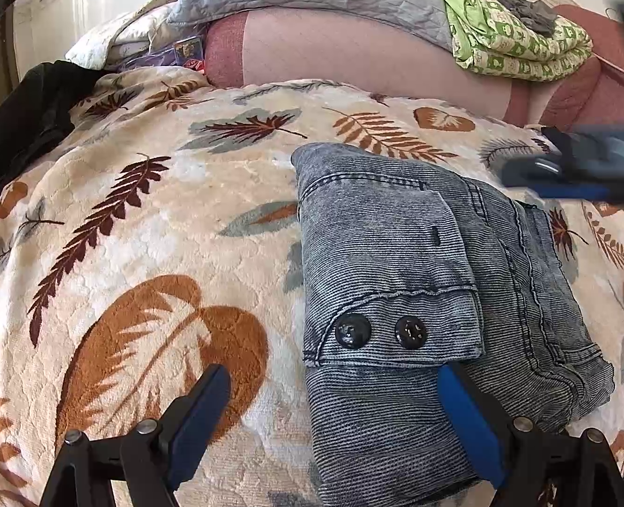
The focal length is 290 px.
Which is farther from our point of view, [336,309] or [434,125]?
[434,125]

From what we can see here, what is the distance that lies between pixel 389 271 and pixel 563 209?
1.170 feet

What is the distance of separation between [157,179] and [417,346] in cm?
26.9

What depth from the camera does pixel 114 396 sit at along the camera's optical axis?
11.6cm

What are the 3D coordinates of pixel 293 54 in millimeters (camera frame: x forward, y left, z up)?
(481, 44, 405)

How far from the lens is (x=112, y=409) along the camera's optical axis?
0.110 m

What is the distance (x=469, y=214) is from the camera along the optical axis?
0.165 m

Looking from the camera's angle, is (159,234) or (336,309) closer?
(336,309)

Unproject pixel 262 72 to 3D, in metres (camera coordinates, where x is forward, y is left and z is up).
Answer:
(0.501, 0.106, 0.373)

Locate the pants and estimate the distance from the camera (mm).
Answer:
[407,304], 112 mm

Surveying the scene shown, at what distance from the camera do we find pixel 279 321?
0.524 feet

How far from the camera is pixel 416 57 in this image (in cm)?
47.6

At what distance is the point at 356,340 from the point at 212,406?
0.192ft

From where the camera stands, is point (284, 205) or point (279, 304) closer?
point (279, 304)

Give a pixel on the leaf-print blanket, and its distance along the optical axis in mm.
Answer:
(154, 228), 206 mm

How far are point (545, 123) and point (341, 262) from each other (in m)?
0.833

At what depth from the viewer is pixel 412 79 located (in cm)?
50.9

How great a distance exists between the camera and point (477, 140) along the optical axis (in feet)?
1.270

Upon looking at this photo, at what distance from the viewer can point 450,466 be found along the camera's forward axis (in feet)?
0.233
